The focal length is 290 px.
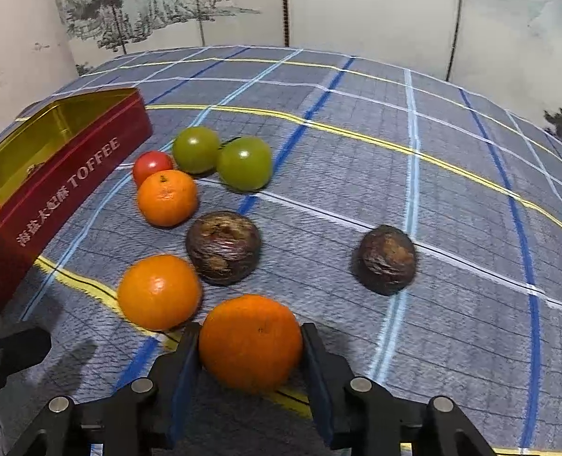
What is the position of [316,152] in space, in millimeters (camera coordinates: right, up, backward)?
(29, 61, -224)

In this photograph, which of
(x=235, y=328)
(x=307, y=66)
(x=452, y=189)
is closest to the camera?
(x=235, y=328)

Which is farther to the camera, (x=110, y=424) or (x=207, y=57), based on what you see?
(x=207, y=57)

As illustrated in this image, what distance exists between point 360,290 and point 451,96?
0.409 m

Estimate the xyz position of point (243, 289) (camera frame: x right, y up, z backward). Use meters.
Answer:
(-0.019, -0.031, -0.142)

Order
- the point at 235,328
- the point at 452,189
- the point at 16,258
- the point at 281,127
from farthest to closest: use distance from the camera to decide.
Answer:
the point at 281,127, the point at 452,189, the point at 16,258, the point at 235,328

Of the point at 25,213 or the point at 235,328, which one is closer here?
the point at 235,328

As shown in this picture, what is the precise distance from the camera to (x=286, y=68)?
391 millimetres

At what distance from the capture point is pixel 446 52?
60.0cm

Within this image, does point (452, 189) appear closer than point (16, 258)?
No

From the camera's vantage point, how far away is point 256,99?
0.987 feet

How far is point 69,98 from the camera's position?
0.256m

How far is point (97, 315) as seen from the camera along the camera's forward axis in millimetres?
122

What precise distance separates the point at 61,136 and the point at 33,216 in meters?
0.211

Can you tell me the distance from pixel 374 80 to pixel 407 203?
0.276m

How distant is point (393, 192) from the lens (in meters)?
0.195

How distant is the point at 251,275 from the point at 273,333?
0.185 ft

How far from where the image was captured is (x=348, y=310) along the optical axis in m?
0.135

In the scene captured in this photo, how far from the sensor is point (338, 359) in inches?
3.49

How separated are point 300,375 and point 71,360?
0.374ft

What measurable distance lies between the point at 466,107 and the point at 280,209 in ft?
1.230

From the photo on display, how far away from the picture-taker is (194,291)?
0.388ft

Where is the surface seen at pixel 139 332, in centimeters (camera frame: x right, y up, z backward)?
(-6.9, -5.1, -12.1)
